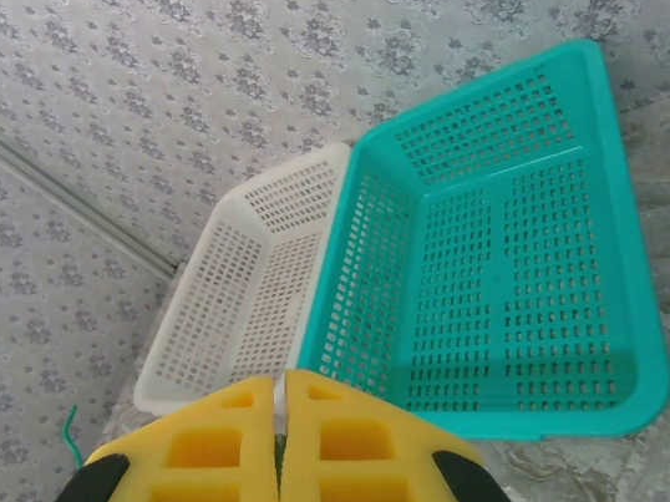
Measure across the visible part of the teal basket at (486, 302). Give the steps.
True size ≈ 25.9 cm
Edge pixels: (316, 293), (639, 229)
Size in the image = sqrt((639 - 316)^2 + (293 - 229)^2) = 329 px
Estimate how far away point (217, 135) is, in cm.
69.8
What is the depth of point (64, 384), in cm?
83.7
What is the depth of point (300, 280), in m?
0.67
